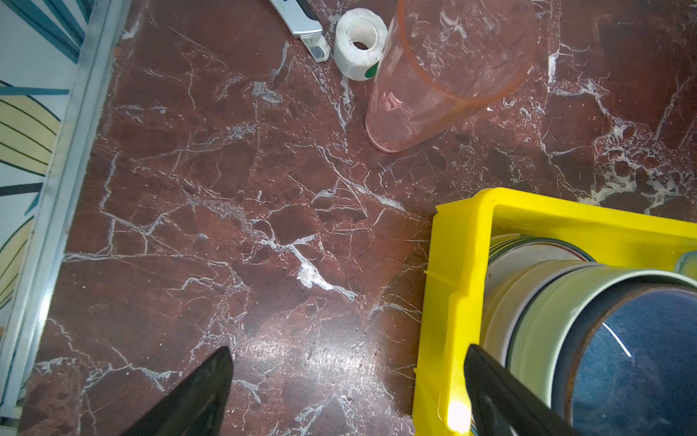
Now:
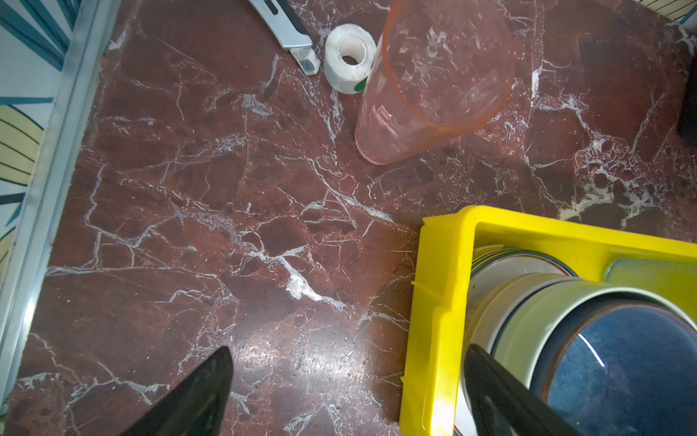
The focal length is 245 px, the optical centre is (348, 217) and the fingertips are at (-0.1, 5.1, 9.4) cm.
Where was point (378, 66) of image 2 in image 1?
[391, 45]
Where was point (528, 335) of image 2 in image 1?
[550, 322]
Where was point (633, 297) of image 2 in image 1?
[666, 280]
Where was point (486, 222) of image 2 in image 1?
[505, 205]
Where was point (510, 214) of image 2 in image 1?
[530, 196]
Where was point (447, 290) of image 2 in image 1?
[463, 275]
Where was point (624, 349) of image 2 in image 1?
[653, 339]
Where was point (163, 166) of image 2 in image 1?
[175, 154]
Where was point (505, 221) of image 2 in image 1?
[525, 203]
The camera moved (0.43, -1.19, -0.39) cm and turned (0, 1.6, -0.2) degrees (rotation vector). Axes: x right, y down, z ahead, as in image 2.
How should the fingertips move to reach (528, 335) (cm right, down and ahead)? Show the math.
Same point in image 1: (550, 322)
Lens distortion: small, but non-square pixels can throw off triangulation
Estimated depth ~ 16.4 cm
Right of the camera ~ 12.1 cm
Down from the camera ~ 7.4 cm
From the fingertips = (right, down, depth) - fingertips = (12.1, 7.4, 16.4) - (-0.1, 5.1, 9.4) = (12.2, 2.3, 7.0) cm
Between the fingers? no
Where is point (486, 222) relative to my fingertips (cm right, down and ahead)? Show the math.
Same point in image 1: (505, 205)
Lens distortion: small
Corrected for the turn = (505, 205) rotated by (0, -1.6, 0.2) degrees = (496, 206)
Parallax in y = 206 - 222 = -16 px
Pixels from centre = 206 - 217 = -11 px
Depth = (focal length * move down - pixels from centre * move ahead) / parallax = (245 * (-1.19) - (-11) * (-0.39)) / (-16) = (-291.55 - 4.29) / (-16) = -295.84 / (-16) = 18.5 cm
Right of the camera = (x - centre x) * depth / focal length = (486 - 348) * 18.5 / 245 = 10.4 cm
Down from the camera = (y - centre y) * depth / focal length = (222 - 217) * 18.5 / 245 = 0.4 cm
From the fingertips = (right, down, depth) - fingertips = (10.4, 0.4, 18.5) - (-0.1, 5.1, 9.4) = (10.5, -4.7, 9.1) cm
Between the fingers? no
